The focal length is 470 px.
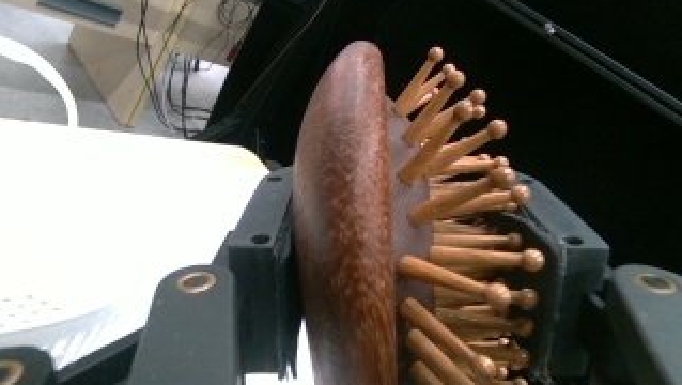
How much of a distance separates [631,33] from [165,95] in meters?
1.531

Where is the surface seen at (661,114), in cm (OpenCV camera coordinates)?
(67.6, -16.5, 95.3)

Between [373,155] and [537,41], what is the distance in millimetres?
1214

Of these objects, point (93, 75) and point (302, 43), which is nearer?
point (302, 43)

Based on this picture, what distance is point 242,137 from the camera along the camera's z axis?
1.512 m

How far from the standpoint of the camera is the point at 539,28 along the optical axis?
3.522ft

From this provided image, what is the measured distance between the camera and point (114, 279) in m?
0.342

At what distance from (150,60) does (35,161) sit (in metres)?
1.288

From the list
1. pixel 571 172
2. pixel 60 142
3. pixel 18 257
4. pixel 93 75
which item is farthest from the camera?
pixel 93 75

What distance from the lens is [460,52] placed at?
4.185 feet

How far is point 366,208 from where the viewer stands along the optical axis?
75mm

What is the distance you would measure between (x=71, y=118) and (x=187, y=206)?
0.726ft

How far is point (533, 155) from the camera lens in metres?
1.158

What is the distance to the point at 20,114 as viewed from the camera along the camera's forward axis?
138.1 centimetres

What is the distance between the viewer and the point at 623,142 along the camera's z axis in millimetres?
1023

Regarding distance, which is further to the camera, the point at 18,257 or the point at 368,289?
the point at 18,257

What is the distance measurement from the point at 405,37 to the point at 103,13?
898 millimetres

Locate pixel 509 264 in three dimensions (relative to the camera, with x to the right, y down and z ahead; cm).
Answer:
(3.3, 1.4, 9.0)

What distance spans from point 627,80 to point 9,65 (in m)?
1.817

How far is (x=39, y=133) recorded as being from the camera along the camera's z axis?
443 mm

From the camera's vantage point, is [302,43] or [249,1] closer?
[302,43]

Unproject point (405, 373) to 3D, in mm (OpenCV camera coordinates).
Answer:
(12, 35, 91)

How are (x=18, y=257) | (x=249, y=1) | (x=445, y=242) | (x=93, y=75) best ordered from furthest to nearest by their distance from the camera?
(x=93, y=75) → (x=249, y=1) → (x=18, y=257) → (x=445, y=242)
